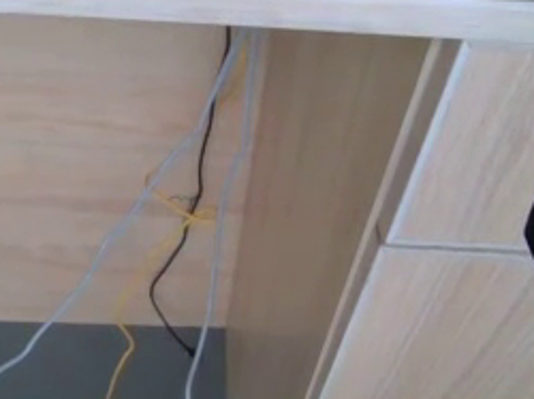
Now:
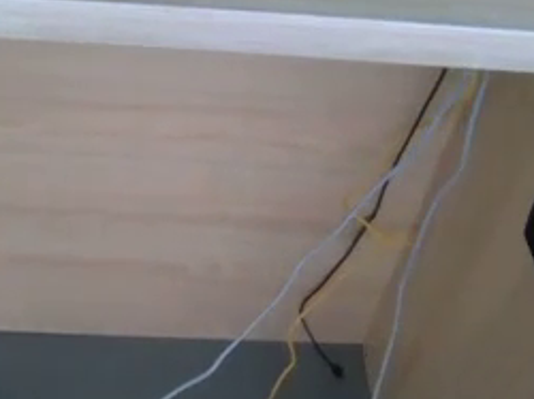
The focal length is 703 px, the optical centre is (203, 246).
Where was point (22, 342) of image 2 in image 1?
out of view
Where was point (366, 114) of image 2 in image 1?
[164, 91]
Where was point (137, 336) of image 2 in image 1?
out of view
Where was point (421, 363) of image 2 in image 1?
[240, 344]
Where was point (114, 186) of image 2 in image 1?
out of view
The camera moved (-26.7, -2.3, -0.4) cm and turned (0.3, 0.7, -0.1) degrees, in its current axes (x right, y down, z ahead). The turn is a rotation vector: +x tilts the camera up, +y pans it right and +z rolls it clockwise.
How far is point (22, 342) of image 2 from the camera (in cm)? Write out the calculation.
In image 1: out of view, so can't triangulate
Depth ≈ 121.3 cm
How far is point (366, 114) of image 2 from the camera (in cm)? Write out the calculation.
In image 1: (164, 91)
Lens distortion: small
Corrected for the turn = (164, 91) rotated by (-0.3, -0.7, 0.1) degrees = (156, 95)
Disparity in x = 156 − 366 = -210 px
Pixels from centre = 156 − 203 = -47 px
Depth = (focal length × move right − pixels from centre × move ahead) ÷ disparity = (703 × (-26.7) − (-47) × (-0.4)) ÷ (-210) = (-18770.1 − 18.8) ÷ (-210) = -18788.9 ÷ (-210) = 89.5 cm
